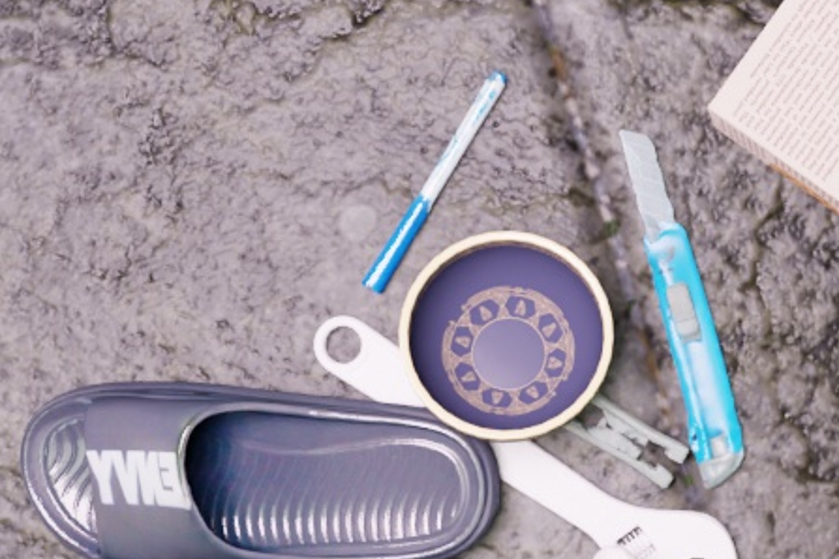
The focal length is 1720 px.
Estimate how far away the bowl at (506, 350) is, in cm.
93.6
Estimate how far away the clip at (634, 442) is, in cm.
96.0
